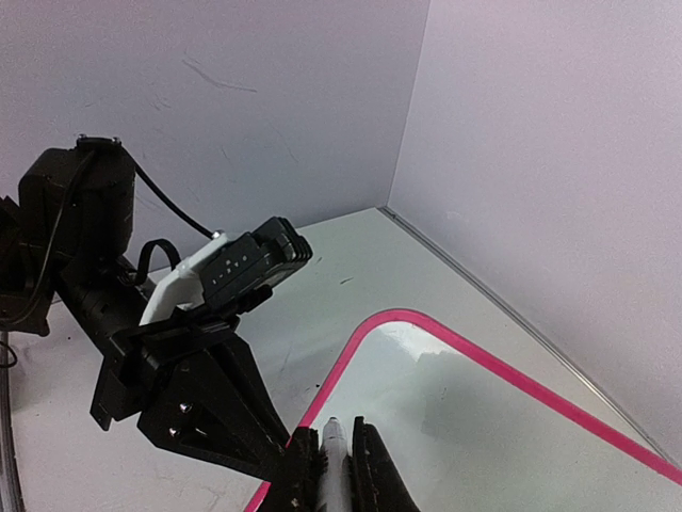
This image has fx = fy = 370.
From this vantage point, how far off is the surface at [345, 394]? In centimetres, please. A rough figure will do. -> Depth: 17 cm.
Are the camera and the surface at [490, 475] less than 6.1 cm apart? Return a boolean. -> False
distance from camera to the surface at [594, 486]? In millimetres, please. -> The surface at [594, 486] sits about 110 mm away.
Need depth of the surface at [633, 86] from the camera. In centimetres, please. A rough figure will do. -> That's 32 cm.
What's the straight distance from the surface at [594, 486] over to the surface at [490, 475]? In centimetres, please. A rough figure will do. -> Estimated: 5 cm.
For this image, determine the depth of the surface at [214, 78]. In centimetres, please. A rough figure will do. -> Close to 44 cm.
